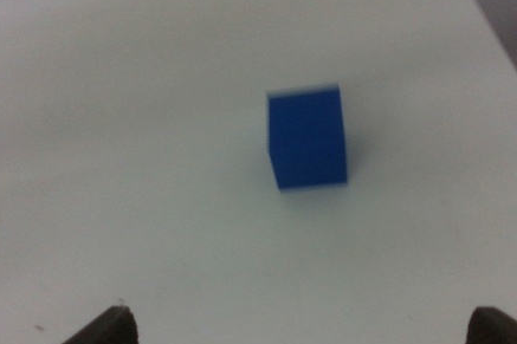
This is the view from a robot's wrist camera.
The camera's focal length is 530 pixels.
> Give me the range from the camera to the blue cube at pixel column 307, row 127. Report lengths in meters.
About 0.345 m from the camera.
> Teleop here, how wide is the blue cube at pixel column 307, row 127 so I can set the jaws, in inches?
My estimate is 1.9 in.
